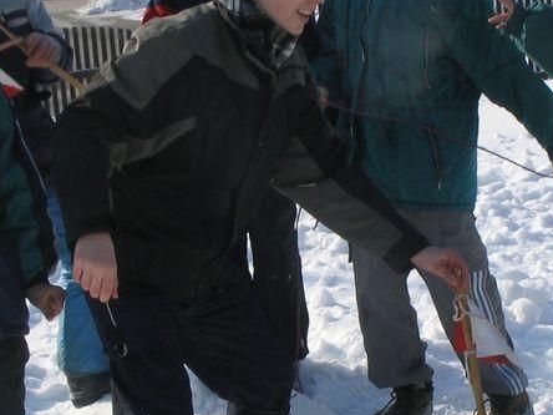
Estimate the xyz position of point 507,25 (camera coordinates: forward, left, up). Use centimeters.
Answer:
(324, -73, 58)

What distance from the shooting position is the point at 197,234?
2675mm

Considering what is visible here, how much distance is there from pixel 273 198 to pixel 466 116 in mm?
725

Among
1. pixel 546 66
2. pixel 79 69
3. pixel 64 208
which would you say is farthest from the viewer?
pixel 79 69

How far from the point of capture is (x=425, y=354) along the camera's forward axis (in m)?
3.87

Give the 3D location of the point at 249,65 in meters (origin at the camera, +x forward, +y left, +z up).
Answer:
(2.65, 0.07, 0.36)

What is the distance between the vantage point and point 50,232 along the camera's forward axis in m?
2.89

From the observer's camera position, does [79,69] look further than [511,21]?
Yes

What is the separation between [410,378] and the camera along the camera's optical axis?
3.66 m

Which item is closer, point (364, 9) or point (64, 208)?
point (64, 208)

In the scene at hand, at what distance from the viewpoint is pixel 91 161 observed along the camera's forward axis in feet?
8.14

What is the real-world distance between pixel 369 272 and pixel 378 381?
0.40 m

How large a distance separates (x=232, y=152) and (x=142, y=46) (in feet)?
1.13

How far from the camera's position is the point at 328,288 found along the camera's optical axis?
17.0 feet

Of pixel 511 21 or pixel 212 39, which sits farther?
pixel 511 21

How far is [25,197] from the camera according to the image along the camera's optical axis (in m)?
2.86

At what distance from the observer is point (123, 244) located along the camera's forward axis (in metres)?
2.64

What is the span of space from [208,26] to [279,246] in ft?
3.13

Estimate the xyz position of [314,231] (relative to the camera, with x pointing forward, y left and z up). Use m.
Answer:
(6.02, -0.22, -0.14)

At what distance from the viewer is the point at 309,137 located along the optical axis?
2.90m

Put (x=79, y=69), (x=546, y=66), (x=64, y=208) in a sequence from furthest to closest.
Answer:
1. (x=79, y=69)
2. (x=546, y=66)
3. (x=64, y=208)

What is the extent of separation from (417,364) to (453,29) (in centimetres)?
119

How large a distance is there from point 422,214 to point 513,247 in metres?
2.17
